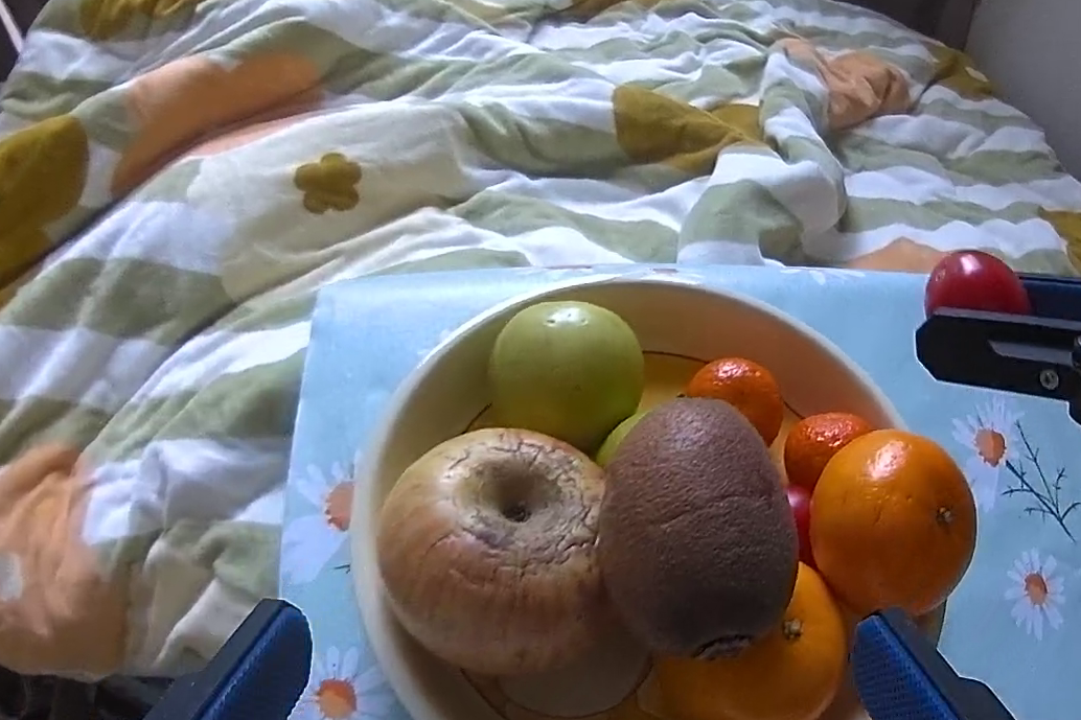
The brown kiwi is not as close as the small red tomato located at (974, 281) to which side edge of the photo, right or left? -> right
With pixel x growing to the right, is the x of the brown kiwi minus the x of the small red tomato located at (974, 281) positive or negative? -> negative
